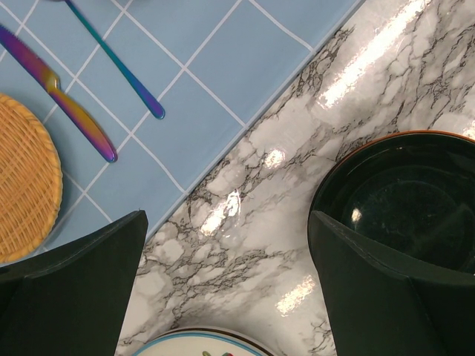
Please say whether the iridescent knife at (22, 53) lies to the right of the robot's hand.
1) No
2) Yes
1)
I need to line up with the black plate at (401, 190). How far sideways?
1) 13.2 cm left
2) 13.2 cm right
2)
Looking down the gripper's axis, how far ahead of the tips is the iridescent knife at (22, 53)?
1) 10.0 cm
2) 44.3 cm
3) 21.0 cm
3)
